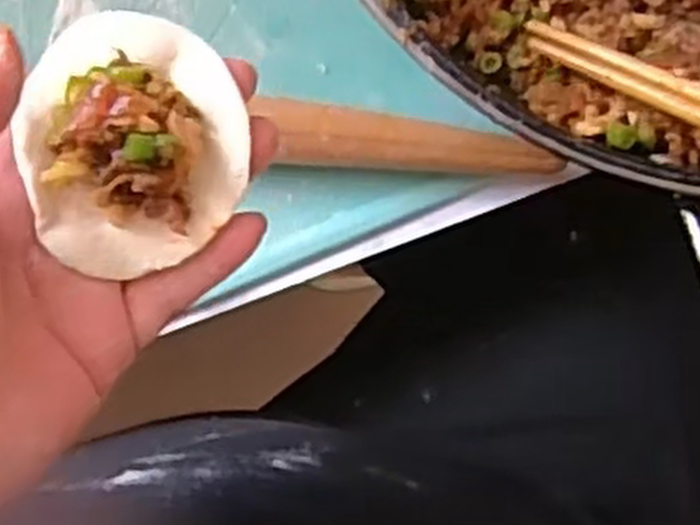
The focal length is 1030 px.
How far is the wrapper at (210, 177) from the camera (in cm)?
26.5
